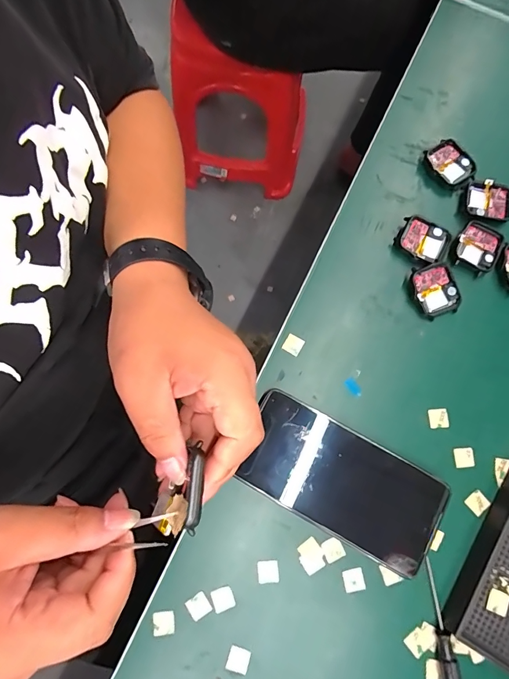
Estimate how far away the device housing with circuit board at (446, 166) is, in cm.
36.4
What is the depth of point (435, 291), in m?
0.333
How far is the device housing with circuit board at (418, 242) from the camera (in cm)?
34.9
